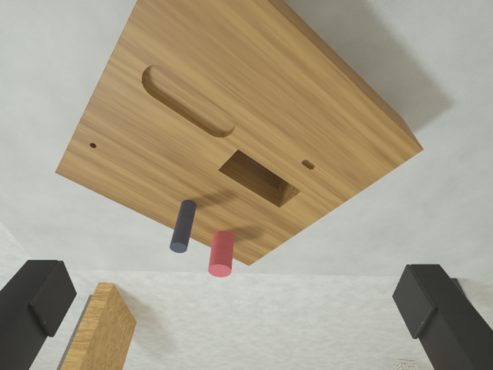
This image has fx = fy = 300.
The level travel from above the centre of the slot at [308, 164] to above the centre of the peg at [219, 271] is 11 cm.
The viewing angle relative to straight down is 42°.
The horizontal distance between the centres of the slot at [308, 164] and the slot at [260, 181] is 4 cm.
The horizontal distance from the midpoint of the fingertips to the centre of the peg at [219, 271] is 13 cm.
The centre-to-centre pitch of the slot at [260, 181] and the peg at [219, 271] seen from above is 7 cm.
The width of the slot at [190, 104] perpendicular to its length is 2 cm.
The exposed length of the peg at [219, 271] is 3 cm.
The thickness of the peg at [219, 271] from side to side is 2 cm.
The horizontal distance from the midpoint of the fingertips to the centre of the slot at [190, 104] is 4 cm.
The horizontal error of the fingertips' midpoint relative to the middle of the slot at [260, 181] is 7 cm.
